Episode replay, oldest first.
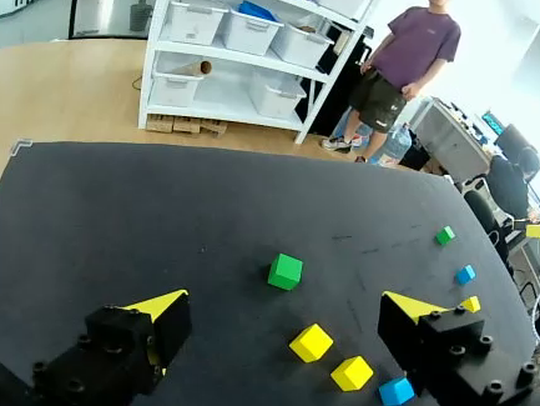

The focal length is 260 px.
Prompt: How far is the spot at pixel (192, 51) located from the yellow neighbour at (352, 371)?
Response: 142.3 centimetres

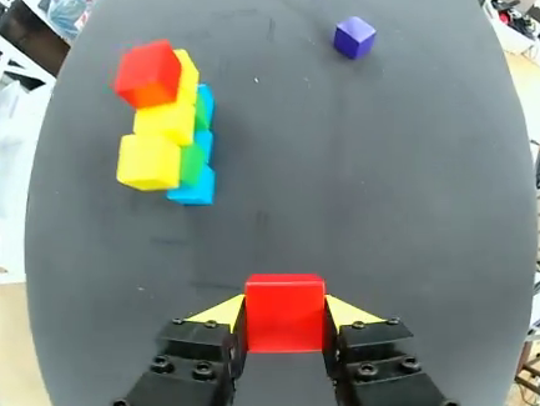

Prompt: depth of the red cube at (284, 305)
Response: 10.4 centimetres

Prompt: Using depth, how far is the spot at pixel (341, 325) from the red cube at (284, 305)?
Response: 2.8 centimetres

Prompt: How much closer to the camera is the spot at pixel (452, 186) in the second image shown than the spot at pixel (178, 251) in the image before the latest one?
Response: 8.0 centimetres

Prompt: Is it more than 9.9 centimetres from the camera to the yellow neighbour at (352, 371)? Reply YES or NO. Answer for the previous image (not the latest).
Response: YES

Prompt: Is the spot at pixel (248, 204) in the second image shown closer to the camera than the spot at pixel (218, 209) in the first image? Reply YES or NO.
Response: YES

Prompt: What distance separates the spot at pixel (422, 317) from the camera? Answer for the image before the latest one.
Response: 6.8 centimetres

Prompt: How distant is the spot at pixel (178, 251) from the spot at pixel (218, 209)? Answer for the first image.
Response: 8.6 centimetres

